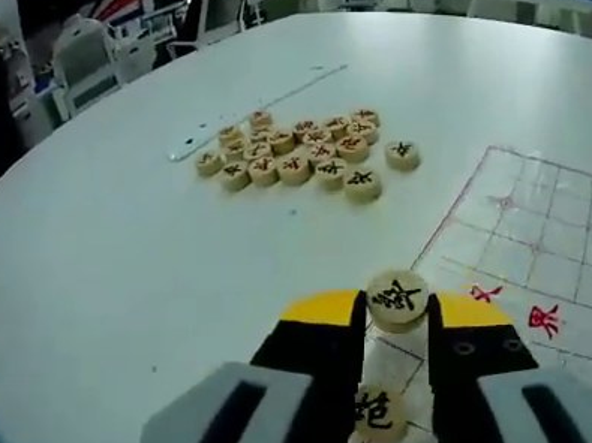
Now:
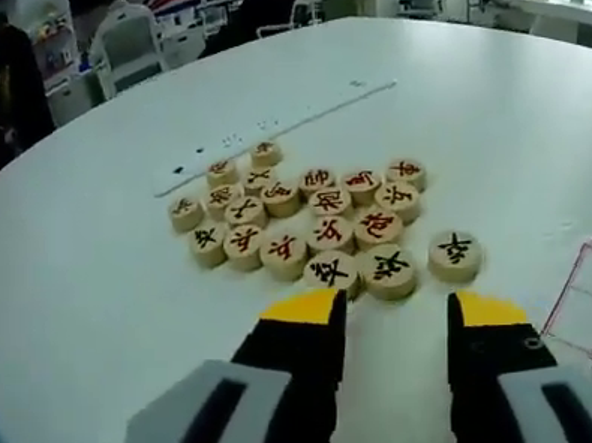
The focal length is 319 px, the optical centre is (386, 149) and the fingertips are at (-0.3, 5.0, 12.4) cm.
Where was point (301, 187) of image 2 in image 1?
[295, 132]
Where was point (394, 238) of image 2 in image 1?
[362, 151]
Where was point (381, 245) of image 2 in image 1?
[355, 156]
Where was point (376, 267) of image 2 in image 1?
[353, 174]
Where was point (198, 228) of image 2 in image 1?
[224, 167]
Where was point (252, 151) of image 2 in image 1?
[249, 118]
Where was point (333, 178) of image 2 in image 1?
[316, 124]
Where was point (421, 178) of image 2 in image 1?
[376, 118]
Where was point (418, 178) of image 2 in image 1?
[374, 118]
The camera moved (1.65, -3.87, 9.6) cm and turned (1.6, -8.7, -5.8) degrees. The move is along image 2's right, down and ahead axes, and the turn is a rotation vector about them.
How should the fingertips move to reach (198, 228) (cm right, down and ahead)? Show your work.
In image 1: (224, 167)
Lens distortion: too large to triangulate
Estimated depth ≈ 16.8 cm
Right of the camera ≈ -11.6 cm
Down from the camera ≈ 4.9 cm
From the fingertips = (right, down, depth) - fingertips = (-11.6, 4.9, 16.8) - (-0.3, 5.0, 12.4) = (-11.3, -0.1, 4.4) cm
Between the fingers? no
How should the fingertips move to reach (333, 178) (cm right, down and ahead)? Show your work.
In image 1: (316, 124)
Lens distortion: small
Corrected for the turn = (316, 124) rotated by (-1.6, 8.7, 5.8) degrees = (368, 129)
Parallax in y = 129 - 178 = -49 px
Pixels from centre = 129 - 149 = -20 px
Depth = (focal length · move down - pixels from centre · move ahead) / parallax = (319 · (-3.87) - (-20) · 9.6) / (-49) = (-1234.53 - (-192)) / (-49) = -1042.53 / (-49) = 21.3 cm
Right of the camera = (x - centre x) · depth / focal length = (333 - 386) · 21.3 / 319 = -3.5 cm
Down from the camera = (y - centre y) · depth / focal length = (178 - 149) · 21.3 / 319 = 1.9 cm
From the fingertips = (right, down, depth) - fingertips = (-3.5, 1.9, 21.3) - (-0.3, 5.0, 12.4) = (-3.2, -3.1, 8.9) cm
Between the fingers? no
